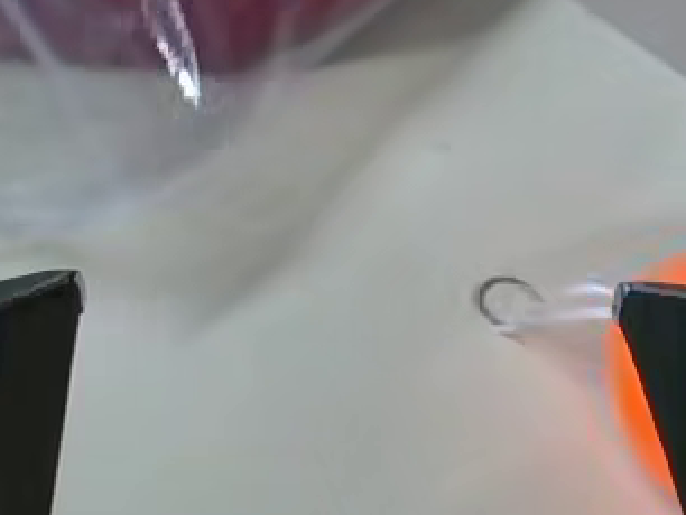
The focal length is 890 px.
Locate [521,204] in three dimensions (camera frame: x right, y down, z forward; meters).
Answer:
(0.049, -0.015, 0.247)

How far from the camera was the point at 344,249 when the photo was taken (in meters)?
0.23

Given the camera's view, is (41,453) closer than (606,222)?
Yes

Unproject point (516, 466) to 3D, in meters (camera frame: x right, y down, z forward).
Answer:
(0.038, 0.046, 0.197)

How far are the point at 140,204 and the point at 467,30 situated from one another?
0.12 m

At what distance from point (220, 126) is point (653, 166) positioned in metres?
0.12

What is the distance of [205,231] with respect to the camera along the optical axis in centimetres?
23.5

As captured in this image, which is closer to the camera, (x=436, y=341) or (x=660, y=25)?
(x=436, y=341)

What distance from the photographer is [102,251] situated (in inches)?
9.01

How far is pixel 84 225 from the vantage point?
0.23 meters

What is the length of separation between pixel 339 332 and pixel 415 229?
40 mm

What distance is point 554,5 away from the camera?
30.4 centimetres

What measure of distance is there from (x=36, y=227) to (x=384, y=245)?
9.3 centimetres

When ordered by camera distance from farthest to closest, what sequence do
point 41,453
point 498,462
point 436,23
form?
1. point 436,23
2. point 498,462
3. point 41,453

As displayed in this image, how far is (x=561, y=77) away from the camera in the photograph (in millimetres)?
282

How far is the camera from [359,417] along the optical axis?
0.666 feet

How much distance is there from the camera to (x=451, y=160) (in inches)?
10.09

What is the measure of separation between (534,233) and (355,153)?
5.5 cm

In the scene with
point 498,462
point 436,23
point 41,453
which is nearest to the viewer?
point 41,453

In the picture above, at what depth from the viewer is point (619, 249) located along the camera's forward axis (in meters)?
0.24

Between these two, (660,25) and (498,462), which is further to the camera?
(660,25)

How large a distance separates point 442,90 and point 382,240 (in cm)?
6.3

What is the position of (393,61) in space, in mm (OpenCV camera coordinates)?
(16, -62, 280)
